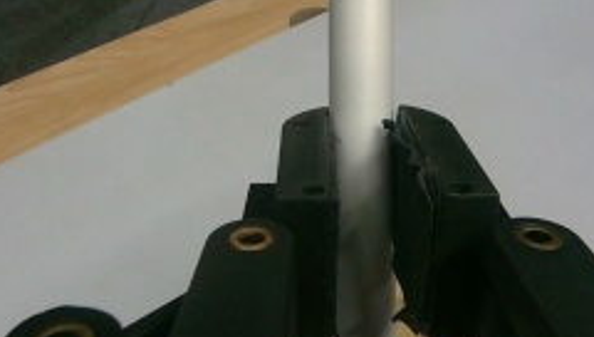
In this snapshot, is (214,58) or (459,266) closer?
(459,266)

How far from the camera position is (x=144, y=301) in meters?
0.260

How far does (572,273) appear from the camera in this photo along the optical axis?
0.062 m

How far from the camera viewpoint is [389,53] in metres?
0.090

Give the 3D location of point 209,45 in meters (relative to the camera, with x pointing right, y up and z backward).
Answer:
(-0.070, 0.098, -0.428)

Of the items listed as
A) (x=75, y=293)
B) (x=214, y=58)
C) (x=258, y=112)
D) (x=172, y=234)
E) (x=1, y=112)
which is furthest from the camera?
(x=214, y=58)

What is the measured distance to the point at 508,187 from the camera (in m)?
0.310

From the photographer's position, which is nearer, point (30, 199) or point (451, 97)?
point (30, 199)

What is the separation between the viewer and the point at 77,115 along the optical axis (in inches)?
14.61

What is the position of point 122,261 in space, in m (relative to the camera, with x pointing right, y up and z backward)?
(-0.087, -0.046, -0.274)

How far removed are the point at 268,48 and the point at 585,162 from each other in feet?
0.744

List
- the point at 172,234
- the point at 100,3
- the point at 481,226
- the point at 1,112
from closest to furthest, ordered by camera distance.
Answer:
the point at 481,226, the point at 172,234, the point at 1,112, the point at 100,3

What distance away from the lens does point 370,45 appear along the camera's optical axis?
0.289ft

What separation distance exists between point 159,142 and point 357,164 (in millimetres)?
257

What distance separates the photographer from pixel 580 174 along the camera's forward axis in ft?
1.045

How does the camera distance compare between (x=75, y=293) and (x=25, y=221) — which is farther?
(x=25, y=221)

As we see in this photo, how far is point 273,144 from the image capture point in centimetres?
32.9

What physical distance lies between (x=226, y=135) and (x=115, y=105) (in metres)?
0.099

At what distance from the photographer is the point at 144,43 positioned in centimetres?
42.9

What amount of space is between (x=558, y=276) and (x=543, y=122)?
0.318 m

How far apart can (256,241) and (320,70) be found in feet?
1.047

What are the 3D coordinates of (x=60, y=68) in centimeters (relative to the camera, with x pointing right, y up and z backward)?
(-17.8, 7.6, -40.5)

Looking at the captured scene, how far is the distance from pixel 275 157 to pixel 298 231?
25.0cm
